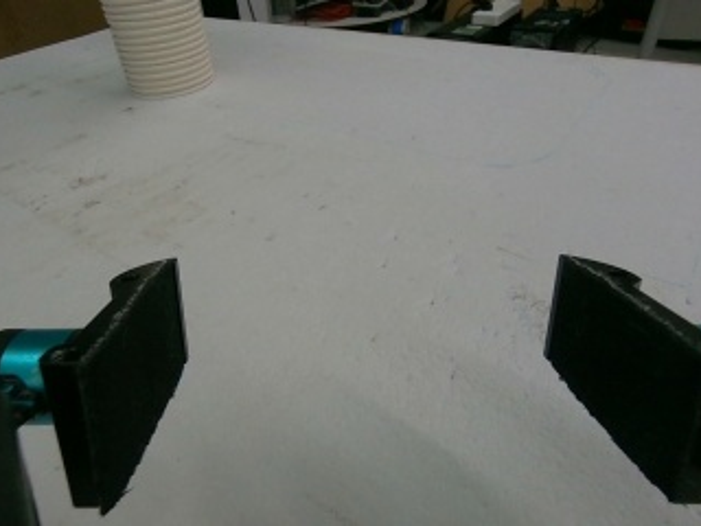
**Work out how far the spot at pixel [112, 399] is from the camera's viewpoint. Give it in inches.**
2.7 inches

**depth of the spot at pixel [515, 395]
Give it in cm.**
14.6 centimeters

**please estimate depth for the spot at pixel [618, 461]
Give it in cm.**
13.0 centimeters

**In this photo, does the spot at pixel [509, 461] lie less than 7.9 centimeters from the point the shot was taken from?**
no

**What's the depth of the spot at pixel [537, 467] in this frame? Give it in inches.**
5.1 inches

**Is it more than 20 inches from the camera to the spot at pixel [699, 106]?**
no

